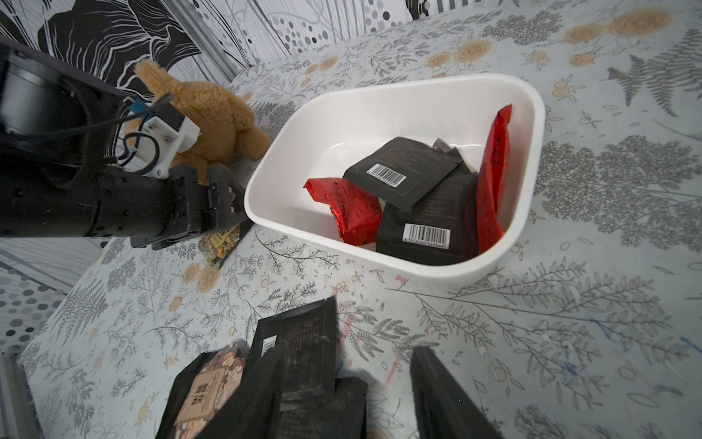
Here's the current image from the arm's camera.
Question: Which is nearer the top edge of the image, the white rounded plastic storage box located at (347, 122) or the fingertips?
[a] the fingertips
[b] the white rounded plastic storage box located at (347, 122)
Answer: [b] the white rounded plastic storage box located at (347, 122)

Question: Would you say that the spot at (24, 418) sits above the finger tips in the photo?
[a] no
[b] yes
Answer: [a] no

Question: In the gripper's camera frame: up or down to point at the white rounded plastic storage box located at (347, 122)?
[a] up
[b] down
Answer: [a] up

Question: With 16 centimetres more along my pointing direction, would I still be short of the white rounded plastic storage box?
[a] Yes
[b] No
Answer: [a] Yes

